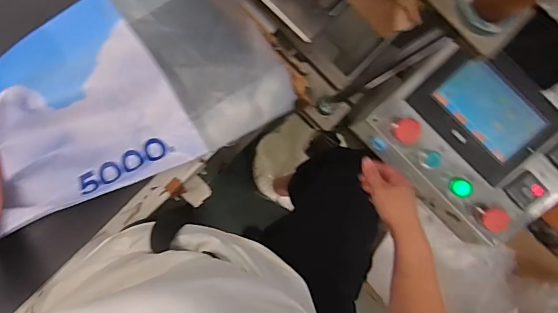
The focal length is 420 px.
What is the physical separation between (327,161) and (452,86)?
233 millimetres

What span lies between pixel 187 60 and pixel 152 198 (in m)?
0.210

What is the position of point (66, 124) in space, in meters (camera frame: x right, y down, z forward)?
(-0.294, -0.045, 0.550)

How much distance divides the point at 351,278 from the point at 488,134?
323mm

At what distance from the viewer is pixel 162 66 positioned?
604mm

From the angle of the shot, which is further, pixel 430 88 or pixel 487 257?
pixel 487 257

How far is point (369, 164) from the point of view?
645 millimetres

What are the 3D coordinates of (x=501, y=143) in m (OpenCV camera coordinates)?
(0.354, -0.019, 0.756)

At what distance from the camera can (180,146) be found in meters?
0.599

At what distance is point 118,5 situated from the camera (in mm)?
594

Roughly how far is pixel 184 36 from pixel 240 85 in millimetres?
112

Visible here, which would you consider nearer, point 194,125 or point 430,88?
point 194,125

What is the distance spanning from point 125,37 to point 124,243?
30.1 centimetres

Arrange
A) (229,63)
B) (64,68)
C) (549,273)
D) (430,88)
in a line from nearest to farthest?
(64,68)
(229,63)
(430,88)
(549,273)

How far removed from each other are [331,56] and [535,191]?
0.555 metres

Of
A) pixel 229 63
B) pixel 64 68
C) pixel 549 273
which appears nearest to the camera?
pixel 64 68

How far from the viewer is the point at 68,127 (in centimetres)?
55.1

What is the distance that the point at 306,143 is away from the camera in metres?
1.302

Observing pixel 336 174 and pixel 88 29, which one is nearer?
pixel 88 29

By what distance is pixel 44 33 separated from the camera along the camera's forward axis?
0.567 m

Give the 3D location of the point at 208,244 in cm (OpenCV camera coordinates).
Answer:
(-8.3, 10.1, 47.3)

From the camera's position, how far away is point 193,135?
1.988 feet

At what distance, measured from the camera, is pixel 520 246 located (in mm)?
1298
